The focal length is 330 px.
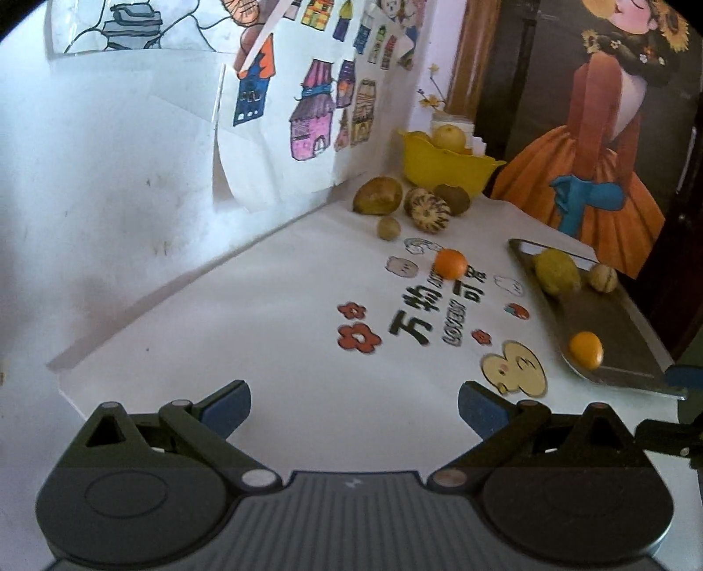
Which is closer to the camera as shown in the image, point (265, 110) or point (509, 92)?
point (265, 110)

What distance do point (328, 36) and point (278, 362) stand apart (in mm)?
302

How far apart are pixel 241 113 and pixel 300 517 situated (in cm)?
25.6

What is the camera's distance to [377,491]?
0.180 ft

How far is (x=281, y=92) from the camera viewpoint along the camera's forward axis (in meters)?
0.234

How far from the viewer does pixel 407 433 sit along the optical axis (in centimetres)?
16.7

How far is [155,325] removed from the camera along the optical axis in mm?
184

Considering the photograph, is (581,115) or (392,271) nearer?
(392,271)

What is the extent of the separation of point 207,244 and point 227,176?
2.31 inches

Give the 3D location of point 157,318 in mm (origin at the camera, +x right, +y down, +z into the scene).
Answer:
(-130, 9, 189)

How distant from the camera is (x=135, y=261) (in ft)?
0.586

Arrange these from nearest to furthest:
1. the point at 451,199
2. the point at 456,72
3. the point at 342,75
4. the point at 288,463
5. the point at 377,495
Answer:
1. the point at 377,495
2. the point at 288,463
3. the point at 342,75
4. the point at 451,199
5. the point at 456,72

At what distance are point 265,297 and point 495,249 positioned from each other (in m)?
0.327

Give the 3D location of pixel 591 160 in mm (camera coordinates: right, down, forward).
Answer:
(677, -408, 677)

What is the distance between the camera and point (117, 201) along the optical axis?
5.82 inches

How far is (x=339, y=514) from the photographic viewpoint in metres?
0.049

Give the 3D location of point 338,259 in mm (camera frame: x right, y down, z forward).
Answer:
(-14, -42, 307)

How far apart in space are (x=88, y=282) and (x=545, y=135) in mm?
998

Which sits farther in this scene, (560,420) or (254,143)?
(254,143)

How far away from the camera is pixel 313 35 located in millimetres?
222

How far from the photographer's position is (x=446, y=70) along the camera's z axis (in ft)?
1.814

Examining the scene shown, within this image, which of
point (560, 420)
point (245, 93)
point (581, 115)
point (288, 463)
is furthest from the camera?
point (581, 115)

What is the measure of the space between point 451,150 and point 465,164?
3.6 cm
